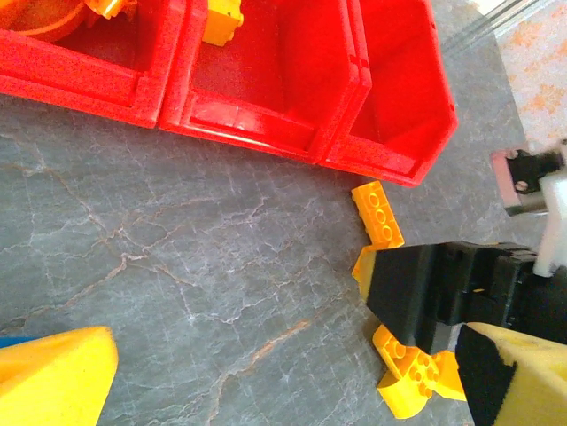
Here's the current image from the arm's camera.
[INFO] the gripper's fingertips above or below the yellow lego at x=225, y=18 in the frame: below
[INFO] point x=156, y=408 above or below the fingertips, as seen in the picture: below
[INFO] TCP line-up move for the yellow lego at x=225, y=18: 4.3 centimeters to the left and 9.0 centimeters up
